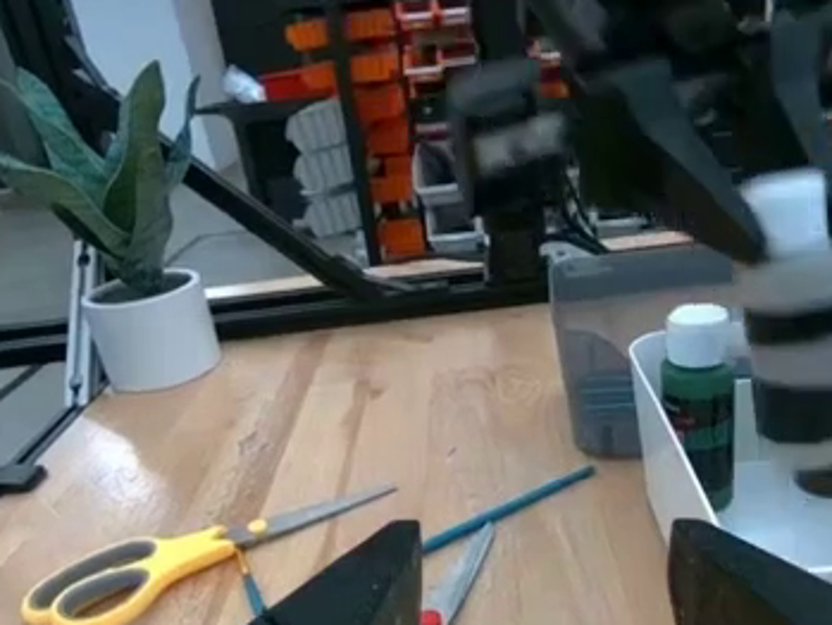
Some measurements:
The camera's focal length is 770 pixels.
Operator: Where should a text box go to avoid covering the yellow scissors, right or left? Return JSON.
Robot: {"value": "right"}
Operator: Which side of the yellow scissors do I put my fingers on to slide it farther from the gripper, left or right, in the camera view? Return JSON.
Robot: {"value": "right"}
